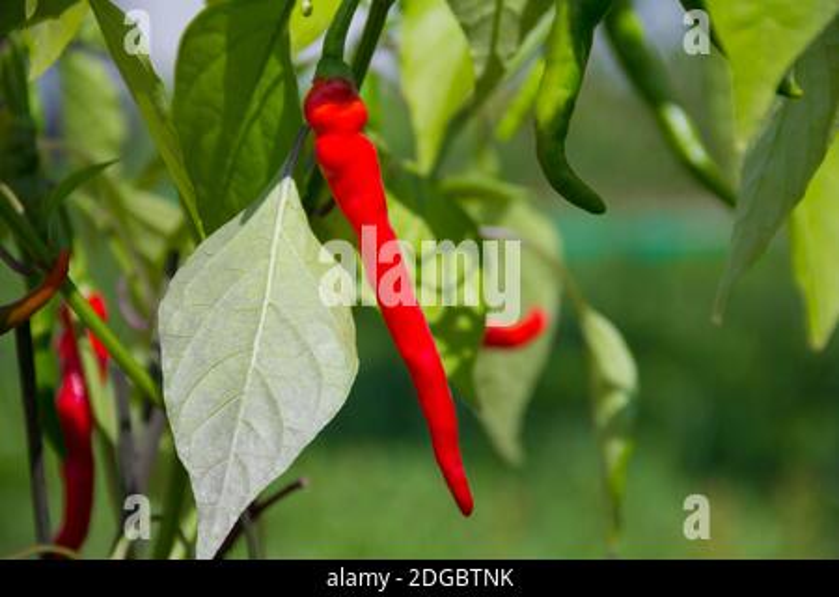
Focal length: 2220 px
Depth of the green leaf at column 252, row 359 from the viewer in mm? Number only. 484
Report the depth value at the red chili pepper at column 370, row 209. [mm] Number only. 494
which one is more distant the point at column 763, row 75 or the point at column 424, row 208 point at column 424, row 208
